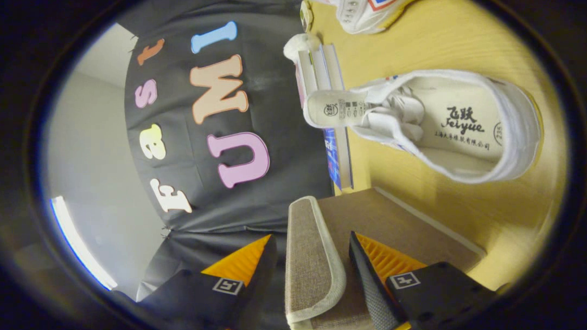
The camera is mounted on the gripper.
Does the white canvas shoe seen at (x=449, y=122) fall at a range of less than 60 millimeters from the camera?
nope
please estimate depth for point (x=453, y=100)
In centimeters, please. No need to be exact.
9 centimeters
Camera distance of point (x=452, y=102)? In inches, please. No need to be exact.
4 inches
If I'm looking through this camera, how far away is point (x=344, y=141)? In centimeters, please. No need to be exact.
46 centimeters
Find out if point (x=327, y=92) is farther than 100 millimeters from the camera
yep
